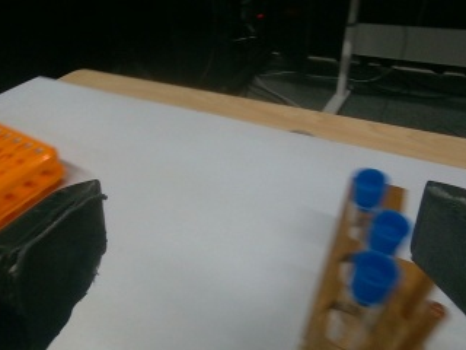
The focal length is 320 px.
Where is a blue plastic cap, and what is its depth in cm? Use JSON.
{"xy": [376, 273], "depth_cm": 11.7}
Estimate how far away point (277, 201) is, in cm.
32.2
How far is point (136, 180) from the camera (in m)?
0.369
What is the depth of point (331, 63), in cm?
206.9
